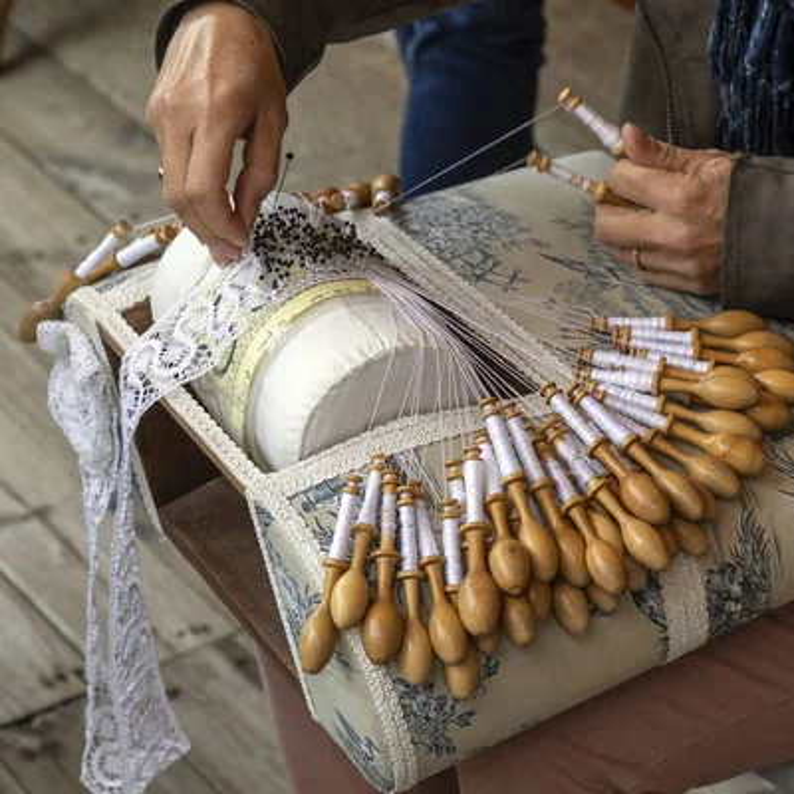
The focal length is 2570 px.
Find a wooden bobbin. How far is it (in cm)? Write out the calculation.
Location: (413, 624)
Endpoints: (405, 487), (417, 685)
Span in pixels = sqrt((417 - 405)**2 + (685 - 487)**2) = 198 px
Actual span ~ 10.5 cm
Distance from the camera = focal length * actual span / span in pixels = 2570 * 10.5 / 198 = 136.3 cm
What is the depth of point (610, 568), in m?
1.388
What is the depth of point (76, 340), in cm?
158.7
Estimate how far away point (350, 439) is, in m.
1.456
